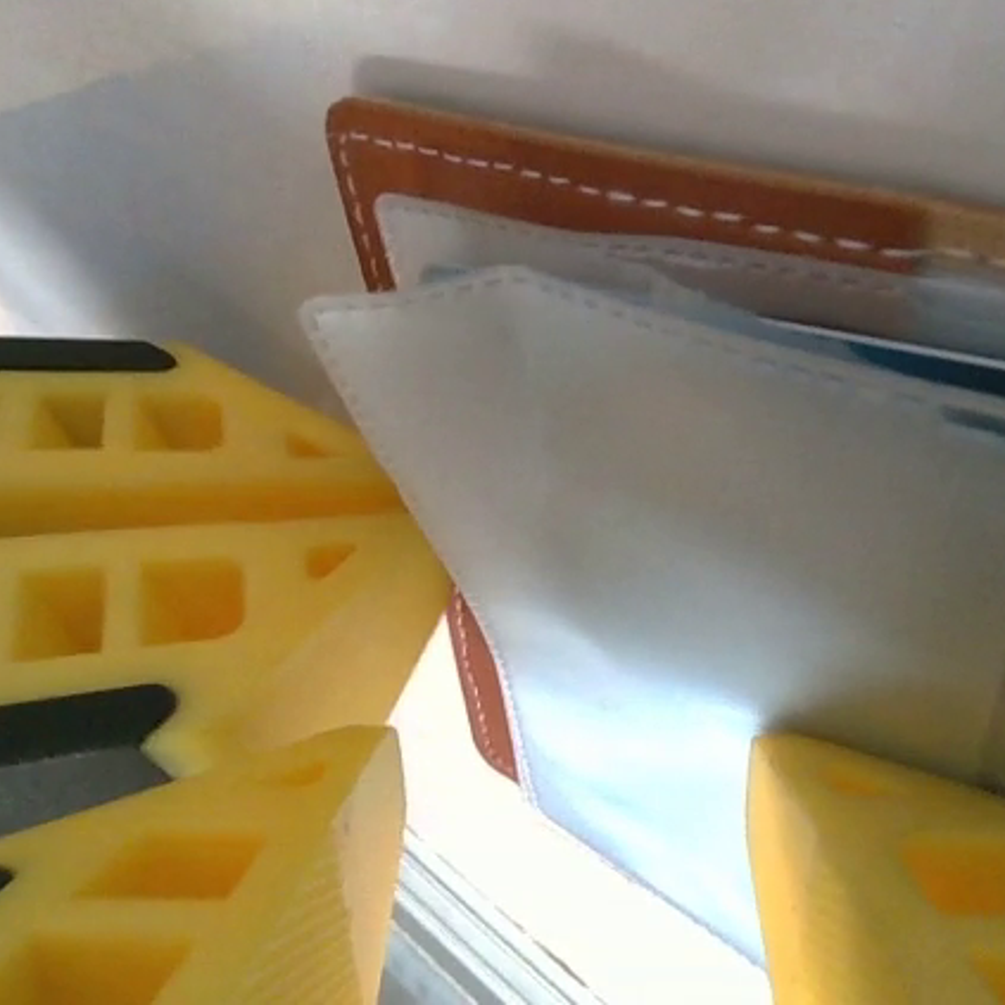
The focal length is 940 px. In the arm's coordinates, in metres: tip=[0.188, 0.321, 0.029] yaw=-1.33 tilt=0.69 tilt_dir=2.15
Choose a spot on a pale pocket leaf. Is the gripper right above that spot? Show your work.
Pale pocket leaf: at (713, 507)
Where the gripper would land: (641, 697)
Offset right in the image ≈ 0.006 m
Offset up in the image ≈ 0.032 m
Image right, in the arm's axes = (cos(yaw), sin(yaw)) = (cos(-1.33), sin(-1.33)) = (0.238, -0.971)
Image up, in the arm's axes = (-sin(yaw), cos(yaw)) = (0.971, 0.238)
Move = offset right × image right + offset up × image up = 0.006 × (0.238, -0.971) + 0.032 × (0.971, 0.238) = (0.033, 0.002) m
Goal = tip + move = (0.188, 0.321) + (0.033, 0.002) = (0.221, 0.323) m
Length of the move = √(0.033² + 0.002²) = 0.033 m
Lined up (within 0.02 m)? 0.033 ≥ 0.02, so no
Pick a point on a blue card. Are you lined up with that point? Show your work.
Blue card: at (927, 359)
Where the gripper would land: (641, 697)
Offset right in the image ≈ 0.018 m
Offset up in the image ≈ 0.050 m
Image right, in the arm's axes = (cos(yaw), sin(yaw)) = (cos(-1.33), sin(-1.33)) = (0.238, -0.971)
Image up, in the arm's axes = (-sin(yaw), cos(yaw)) = (0.971, 0.238)
Move = offset right × image right + offset up × image up = 0.018 × (0.238, -0.971) + 0.050 × (0.971, 0.238) = (0.053, -0.006) m
Goal = tip + move = (0.188, 0.321) + (0.053, -0.006) = (0.241, 0.315) m
Length of the move = √(0.053² + (-0.006)²) = 0.053 m
Lined up (within 0.02 m)? 0.053 ≥ 0.02, so no
